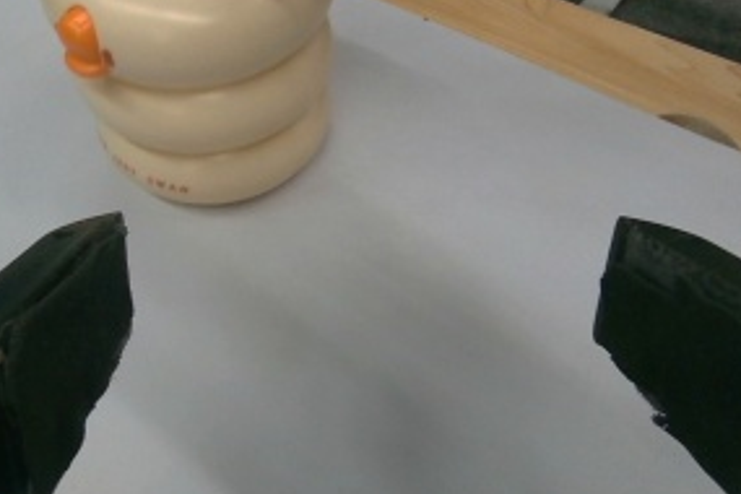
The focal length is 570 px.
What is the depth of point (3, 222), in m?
0.239
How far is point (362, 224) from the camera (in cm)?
23.7
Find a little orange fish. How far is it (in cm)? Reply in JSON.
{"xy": [81, 40], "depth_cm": 17.1}
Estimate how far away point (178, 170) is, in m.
0.217
